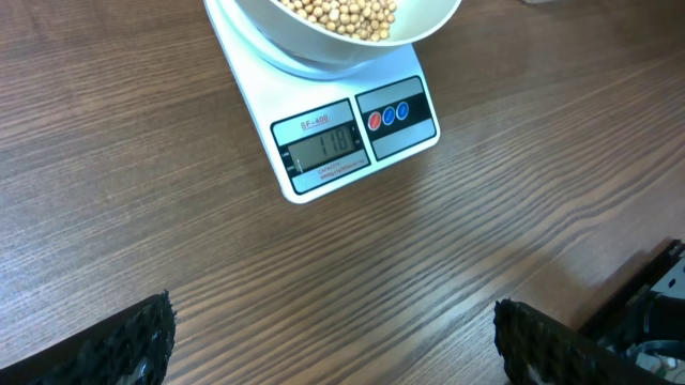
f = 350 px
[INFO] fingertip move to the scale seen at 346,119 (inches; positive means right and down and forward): +0.1, -0.2, +7.7
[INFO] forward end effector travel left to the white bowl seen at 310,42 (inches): 5.5
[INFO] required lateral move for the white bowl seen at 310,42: left
